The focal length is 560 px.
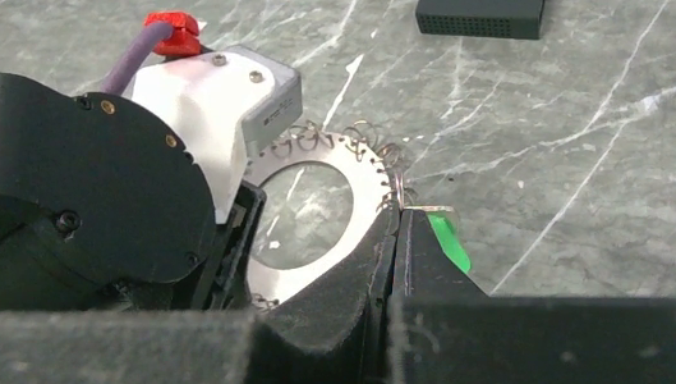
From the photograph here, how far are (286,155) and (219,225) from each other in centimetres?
19.3

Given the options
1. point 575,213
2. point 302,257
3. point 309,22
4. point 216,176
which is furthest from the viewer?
point 309,22

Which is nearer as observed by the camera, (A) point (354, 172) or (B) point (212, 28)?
(A) point (354, 172)

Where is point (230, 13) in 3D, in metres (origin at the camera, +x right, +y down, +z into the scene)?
(-0.102, -0.173, 0.546)

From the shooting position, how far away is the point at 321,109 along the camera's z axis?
1.487ft

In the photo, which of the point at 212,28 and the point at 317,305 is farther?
the point at 212,28

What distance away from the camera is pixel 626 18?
39.7 centimetres

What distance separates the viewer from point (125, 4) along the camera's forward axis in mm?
605

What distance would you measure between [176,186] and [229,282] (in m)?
0.119

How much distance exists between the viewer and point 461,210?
37.1cm

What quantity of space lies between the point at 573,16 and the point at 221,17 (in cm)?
32.8

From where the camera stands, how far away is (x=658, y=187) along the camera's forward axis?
1.087 ft

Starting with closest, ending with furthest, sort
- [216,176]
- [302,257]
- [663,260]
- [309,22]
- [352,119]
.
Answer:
[216,176], [663,260], [302,257], [352,119], [309,22]

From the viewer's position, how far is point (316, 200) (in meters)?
0.414

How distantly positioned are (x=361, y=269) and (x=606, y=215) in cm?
28.8

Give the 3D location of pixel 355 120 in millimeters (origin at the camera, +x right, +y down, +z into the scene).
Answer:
(15, -56, 436)

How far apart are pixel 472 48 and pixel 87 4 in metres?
0.429

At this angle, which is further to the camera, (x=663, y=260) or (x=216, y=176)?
(x=663, y=260)

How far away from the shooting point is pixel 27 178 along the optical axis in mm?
133

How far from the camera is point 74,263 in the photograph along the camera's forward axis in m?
0.142

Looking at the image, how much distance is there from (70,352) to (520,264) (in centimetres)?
33.4

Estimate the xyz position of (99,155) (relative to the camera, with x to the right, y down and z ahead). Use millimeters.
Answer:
(-60, -10, 151)

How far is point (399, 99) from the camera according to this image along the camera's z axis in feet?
1.420
